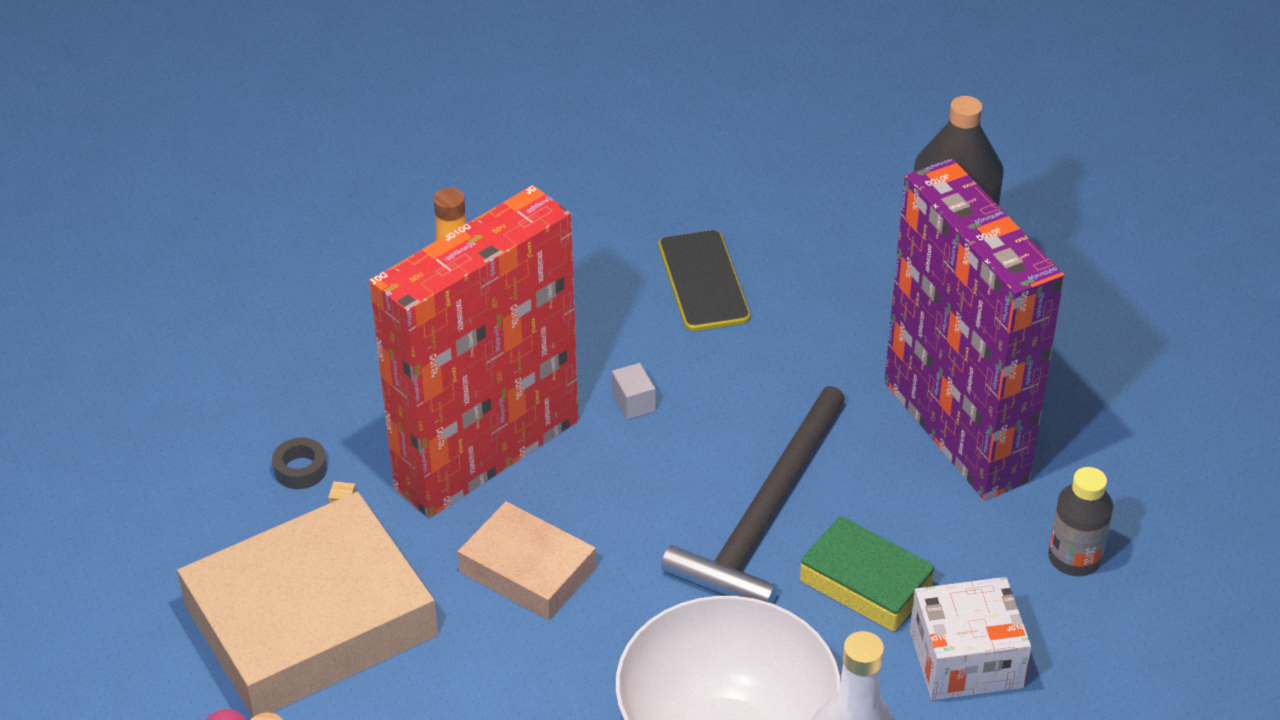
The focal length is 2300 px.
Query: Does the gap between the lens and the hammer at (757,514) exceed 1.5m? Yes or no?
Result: yes
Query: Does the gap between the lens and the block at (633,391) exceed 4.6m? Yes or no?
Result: no
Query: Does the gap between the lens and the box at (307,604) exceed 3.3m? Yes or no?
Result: no
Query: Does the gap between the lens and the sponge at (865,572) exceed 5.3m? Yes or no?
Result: no
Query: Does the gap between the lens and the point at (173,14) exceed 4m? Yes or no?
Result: no
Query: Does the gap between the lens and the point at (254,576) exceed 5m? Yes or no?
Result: no
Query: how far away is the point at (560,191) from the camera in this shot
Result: 2.61m
